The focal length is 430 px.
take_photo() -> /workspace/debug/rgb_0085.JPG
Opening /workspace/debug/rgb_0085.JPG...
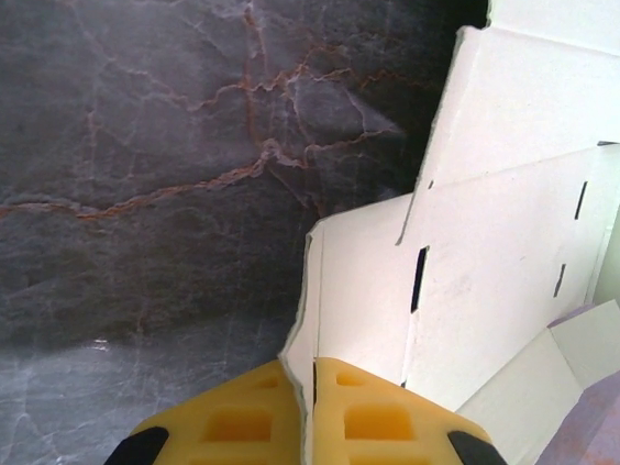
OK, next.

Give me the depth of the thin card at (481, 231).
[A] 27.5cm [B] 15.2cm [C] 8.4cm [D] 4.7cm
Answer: B
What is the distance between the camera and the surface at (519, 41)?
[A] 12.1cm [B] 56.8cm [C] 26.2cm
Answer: A
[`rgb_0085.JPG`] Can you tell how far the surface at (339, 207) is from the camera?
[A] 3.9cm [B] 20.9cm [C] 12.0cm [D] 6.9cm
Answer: C
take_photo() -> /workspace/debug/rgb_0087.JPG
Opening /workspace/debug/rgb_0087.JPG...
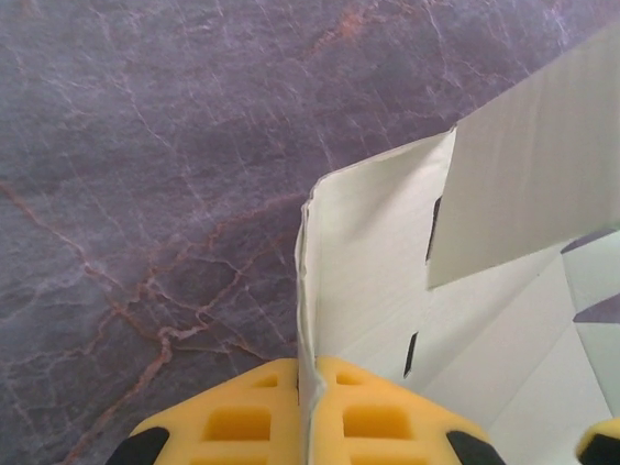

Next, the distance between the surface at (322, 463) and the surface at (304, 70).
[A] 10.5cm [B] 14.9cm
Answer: B
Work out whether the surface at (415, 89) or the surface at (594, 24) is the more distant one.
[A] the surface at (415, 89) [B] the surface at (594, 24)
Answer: B
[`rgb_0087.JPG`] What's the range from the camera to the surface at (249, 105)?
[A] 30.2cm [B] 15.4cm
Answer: B
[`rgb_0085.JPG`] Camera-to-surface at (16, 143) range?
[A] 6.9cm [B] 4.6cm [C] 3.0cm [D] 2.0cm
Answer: A
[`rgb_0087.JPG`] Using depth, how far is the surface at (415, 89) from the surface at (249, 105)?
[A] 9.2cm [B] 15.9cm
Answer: A
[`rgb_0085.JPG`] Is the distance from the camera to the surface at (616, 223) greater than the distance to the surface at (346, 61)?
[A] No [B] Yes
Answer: B
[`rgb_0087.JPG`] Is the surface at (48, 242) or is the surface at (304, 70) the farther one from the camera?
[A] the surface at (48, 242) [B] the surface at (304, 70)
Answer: B
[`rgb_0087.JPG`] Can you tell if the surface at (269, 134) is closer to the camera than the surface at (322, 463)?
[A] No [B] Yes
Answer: A
